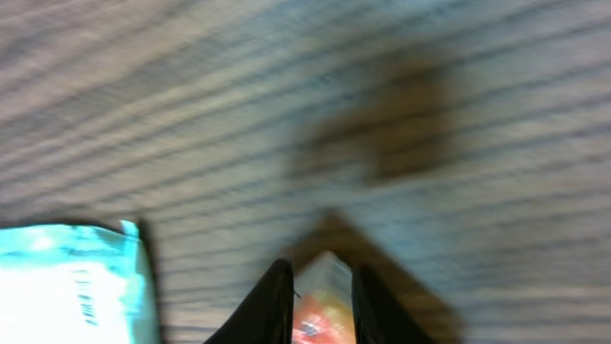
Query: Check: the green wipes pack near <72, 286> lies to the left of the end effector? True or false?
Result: True
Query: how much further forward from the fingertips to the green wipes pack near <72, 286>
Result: Approximately 2.4 cm
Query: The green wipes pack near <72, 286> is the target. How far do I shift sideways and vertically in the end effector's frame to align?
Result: Left by 9.7 cm, then down by 2.9 cm
